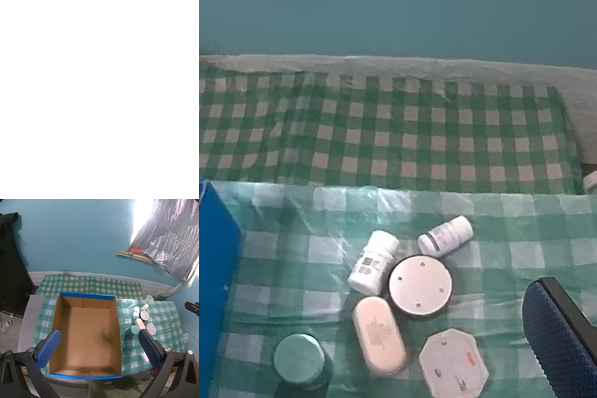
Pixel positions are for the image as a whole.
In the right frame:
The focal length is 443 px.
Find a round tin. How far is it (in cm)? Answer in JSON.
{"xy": [420, 284], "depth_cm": 38.8}
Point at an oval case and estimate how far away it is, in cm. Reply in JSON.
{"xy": [379, 334], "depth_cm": 36.6}
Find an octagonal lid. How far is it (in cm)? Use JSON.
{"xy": [454, 367], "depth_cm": 34.9}
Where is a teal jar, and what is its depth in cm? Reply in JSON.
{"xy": [298, 359], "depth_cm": 32.4}
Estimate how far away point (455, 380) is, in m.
0.34
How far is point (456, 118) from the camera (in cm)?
94.3
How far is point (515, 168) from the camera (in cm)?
86.7
